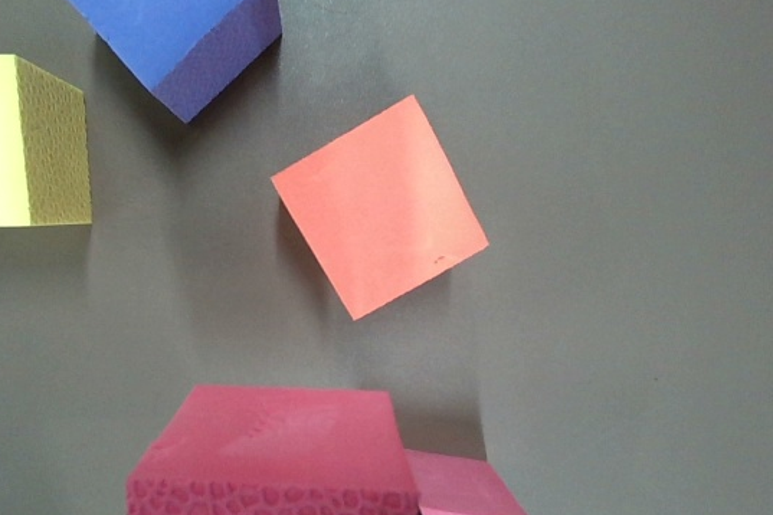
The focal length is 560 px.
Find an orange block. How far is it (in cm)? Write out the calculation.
Position in the image: (377, 204)
Edges: (341, 137), (426, 281)
Apparent size = sqrt((426 - 341)**2 + (281 - 137)**2) = 167 px
Actual size ~ 6.1 cm
Distance = focal length * actual size / apparent size = 560 * 6.1 / 167 = 20.5 cm
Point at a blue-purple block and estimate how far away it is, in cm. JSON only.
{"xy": [186, 19], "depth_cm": 19.4}
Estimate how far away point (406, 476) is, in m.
0.117
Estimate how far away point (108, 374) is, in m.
0.275
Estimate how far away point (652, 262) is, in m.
0.269
